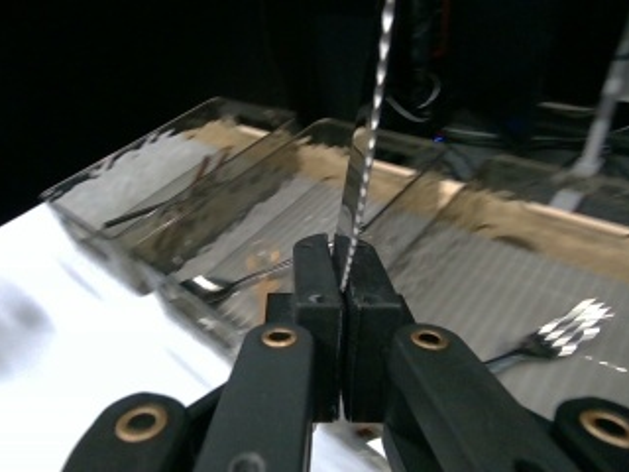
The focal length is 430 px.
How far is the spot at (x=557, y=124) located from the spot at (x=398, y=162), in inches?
Approx. 60.5 inches
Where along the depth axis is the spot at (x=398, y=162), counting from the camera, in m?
Approx. 0.452 meters
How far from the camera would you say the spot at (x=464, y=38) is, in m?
Approx. 1.674 meters
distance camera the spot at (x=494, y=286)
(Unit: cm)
Approx. 36.7 centimeters
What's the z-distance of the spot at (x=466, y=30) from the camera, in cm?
Approx. 165.3 centimeters
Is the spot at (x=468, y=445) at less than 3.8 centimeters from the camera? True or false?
False
